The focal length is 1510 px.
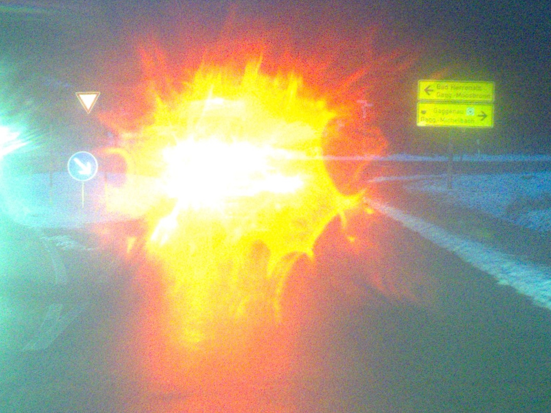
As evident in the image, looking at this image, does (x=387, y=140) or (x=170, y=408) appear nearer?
(x=170, y=408)

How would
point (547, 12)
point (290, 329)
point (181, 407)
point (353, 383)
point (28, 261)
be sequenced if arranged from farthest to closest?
point (547, 12), point (28, 261), point (290, 329), point (353, 383), point (181, 407)

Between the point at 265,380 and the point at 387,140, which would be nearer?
the point at 265,380

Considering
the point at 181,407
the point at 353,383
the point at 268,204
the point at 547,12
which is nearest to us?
the point at 181,407

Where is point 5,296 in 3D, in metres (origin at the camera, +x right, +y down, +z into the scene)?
(-2.78, 0.92, 15.63)

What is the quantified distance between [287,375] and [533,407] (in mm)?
1903

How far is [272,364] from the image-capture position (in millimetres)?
11089

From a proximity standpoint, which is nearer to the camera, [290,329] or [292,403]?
[292,403]

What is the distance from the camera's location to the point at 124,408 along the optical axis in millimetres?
9038

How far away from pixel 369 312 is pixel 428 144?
29773 mm

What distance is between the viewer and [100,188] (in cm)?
3084

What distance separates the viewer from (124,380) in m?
10.2

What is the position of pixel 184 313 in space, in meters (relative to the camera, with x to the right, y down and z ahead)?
(-0.85, 1.01, 14.29)

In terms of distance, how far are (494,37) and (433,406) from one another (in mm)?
34985

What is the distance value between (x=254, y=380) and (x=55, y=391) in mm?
1339

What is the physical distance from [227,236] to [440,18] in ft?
71.1

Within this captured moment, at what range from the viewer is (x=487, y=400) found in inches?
369

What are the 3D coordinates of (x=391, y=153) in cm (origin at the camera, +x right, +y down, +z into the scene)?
(337, -152, 4397)

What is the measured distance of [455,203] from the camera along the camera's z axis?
4372cm

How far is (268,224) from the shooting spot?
927 inches

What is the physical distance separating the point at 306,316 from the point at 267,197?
9.42 meters

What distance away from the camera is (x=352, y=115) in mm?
43846

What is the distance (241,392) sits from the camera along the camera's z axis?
9744 millimetres
